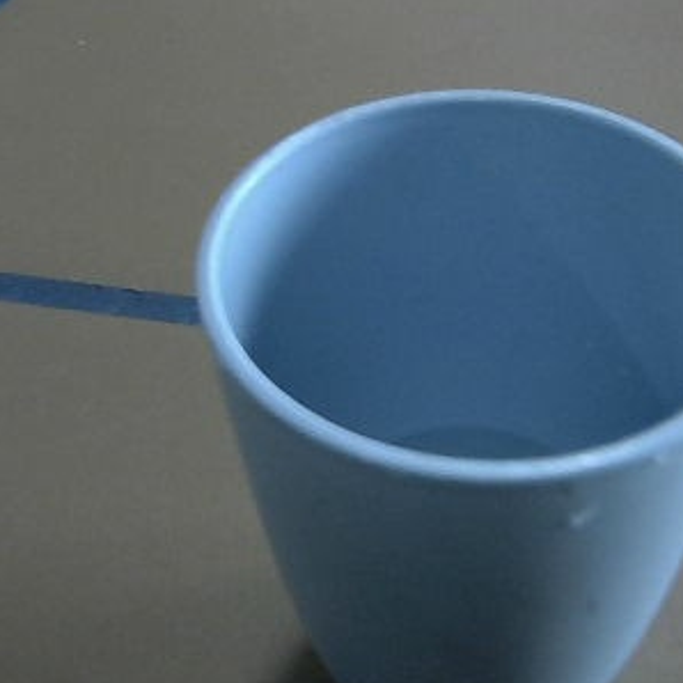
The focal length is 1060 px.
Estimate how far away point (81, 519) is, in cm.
24.0
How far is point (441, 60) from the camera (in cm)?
37.3
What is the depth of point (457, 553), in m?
0.130
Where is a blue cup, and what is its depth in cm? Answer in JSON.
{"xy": [493, 308], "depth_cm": 19.5}
